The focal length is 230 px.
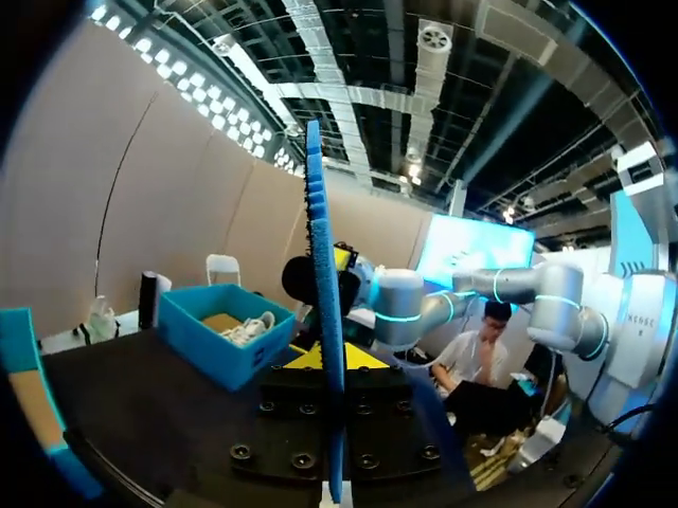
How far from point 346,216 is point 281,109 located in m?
4.966

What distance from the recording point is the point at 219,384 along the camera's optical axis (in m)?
0.430

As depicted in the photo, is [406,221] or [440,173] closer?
[406,221]

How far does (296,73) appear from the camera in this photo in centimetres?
404.2

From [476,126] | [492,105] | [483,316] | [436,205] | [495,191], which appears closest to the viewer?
[483,316]

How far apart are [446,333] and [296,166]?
290.61 inches

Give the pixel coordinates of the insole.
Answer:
(326, 318)

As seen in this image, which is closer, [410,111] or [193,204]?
[193,204]

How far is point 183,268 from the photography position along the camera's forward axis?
1.809 m

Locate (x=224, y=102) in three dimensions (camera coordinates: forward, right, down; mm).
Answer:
(4360, -3043, -4227)

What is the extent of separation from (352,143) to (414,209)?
15.839 ft

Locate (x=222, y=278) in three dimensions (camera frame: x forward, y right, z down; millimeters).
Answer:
(2409, -1352, 236)

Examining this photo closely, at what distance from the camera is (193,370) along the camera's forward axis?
1.398ft

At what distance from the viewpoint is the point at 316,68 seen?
11.420 feet

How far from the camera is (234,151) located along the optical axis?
1936mm

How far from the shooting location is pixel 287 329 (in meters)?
0.720

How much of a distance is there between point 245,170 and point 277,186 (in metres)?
0.473

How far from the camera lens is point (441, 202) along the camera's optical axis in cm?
700.0
